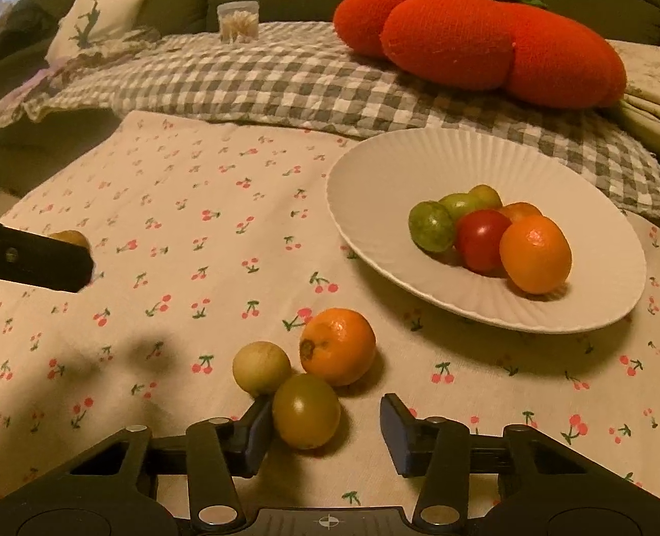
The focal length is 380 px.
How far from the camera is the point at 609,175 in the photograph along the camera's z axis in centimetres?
28.2

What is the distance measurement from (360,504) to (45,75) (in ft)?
3.510

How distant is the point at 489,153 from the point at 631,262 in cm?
15.0

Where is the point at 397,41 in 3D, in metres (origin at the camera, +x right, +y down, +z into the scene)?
(0.063, -0.219, 0.315)

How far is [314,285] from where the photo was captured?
221 millimetres

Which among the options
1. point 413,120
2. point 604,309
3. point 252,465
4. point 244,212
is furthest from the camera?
point 413,120

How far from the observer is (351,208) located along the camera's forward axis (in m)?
0.225

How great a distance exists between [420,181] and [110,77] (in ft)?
1.948

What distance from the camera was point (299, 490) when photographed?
0.133m

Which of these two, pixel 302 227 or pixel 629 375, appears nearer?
pixel 629 375

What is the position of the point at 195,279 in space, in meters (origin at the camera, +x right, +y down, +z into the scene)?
(-0.083, 0.006, 0.226)

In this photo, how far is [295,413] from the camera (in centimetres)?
13.9

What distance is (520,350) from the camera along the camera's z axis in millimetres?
181

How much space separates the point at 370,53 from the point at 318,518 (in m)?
0.435

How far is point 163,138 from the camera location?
0.407 m

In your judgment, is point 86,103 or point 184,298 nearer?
point 184,298

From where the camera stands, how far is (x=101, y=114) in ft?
1.672

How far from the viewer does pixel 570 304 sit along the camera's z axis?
17.1 centimetres

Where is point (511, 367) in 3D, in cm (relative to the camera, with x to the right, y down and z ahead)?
(9.3, 4.9, 17.3)

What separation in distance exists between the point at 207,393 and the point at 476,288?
0.150m

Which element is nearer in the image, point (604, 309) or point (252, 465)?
point (252, 465)

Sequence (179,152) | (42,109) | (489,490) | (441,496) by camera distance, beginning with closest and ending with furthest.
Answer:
(441,496), (489,490), (179,152), (42,109)

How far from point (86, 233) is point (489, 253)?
0.996 ft
